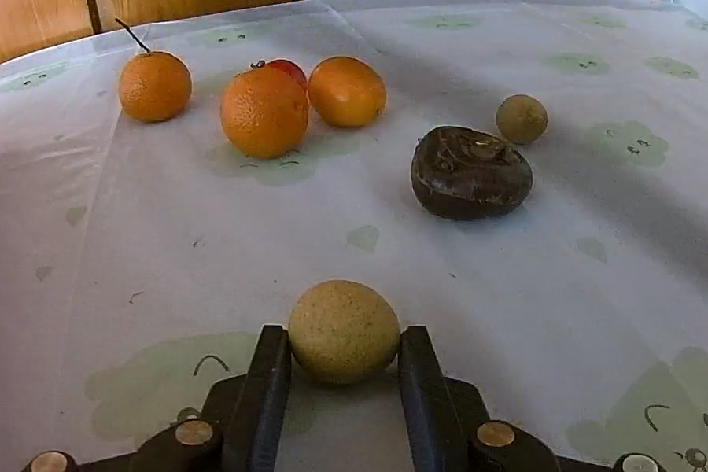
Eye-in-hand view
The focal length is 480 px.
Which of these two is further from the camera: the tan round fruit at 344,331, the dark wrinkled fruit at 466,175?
The dark wrinkled fruit.
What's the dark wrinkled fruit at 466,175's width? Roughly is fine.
About 4 cm.
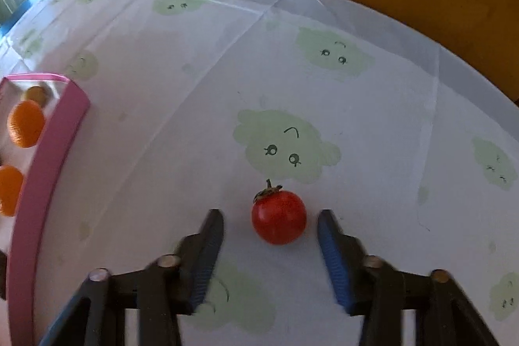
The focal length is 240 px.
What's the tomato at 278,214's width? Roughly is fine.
About 3 cm.
